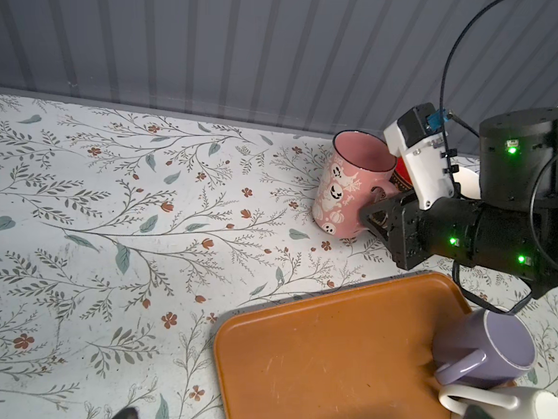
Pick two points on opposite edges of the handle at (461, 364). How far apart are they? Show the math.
Actual size ≈ 6.1 cm
Edges: (436, 380), (484, 351)
Size in the image = √((484 - 436)² + (380 - 351)²) = 56 px
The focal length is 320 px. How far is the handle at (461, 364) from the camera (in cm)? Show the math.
Distance from the camera = focal length × actual size / size in the image = 320 × 6.1 / 56 = 34.9 cm
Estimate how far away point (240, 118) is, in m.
0.61
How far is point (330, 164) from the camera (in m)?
0.42
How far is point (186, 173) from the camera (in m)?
0.47
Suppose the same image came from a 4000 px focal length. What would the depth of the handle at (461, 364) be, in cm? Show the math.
Distance from the camera = focal length × actual size / size in the image = 4000 × 6.1 / 56 = 435.7 cm
